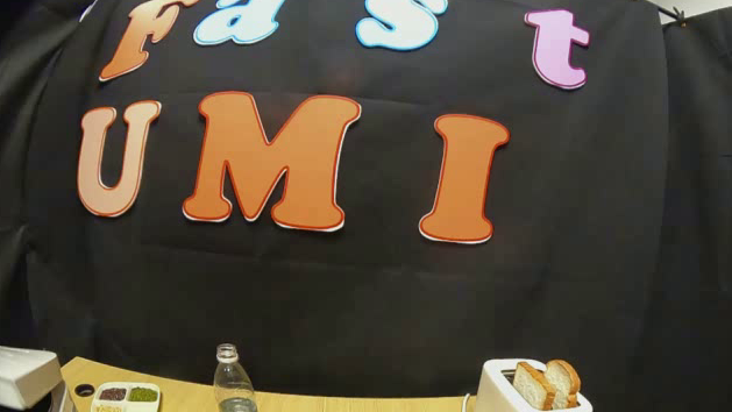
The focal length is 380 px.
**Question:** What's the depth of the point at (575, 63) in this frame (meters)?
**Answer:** About 0.793 meters.

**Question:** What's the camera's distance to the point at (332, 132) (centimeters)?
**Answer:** I'd estimate 77.5 centimeters.

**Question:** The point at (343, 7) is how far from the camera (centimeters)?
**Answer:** About 78.9 centimeters from the camera.

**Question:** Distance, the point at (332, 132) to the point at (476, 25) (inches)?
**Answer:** Just about 17.9 inches.

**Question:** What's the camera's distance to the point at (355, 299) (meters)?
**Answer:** It's about 0.759 meters away.

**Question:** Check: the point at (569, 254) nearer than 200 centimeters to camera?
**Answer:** yes

